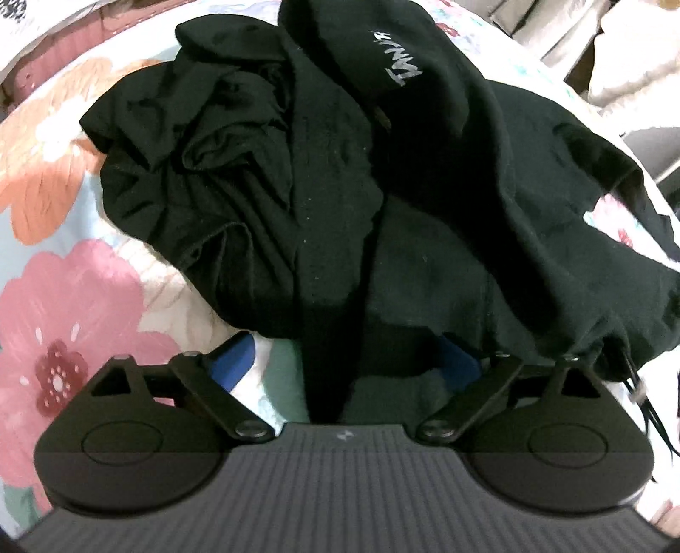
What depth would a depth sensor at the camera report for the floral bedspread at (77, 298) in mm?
Relative to the camera, the floral bedspread at (77, 298) sits at a depth of 132 millimetres.
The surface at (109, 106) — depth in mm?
Relative to the camera, the surface at (109, 106) sits at a depth of 122 millimetres.
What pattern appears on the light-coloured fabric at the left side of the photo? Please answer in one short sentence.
The fabric bears a pattern of large, colourful flowers.
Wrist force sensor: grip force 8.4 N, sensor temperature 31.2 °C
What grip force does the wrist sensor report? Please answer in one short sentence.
The reported grip force is 8.4 N.
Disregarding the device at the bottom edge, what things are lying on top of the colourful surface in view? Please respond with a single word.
Clothing
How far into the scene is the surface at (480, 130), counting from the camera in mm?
The surface at (480, 130) sits 153 millimetres from the camera.
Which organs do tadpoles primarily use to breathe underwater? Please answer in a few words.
Their gills
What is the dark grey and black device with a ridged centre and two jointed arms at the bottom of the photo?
A robotic gripper
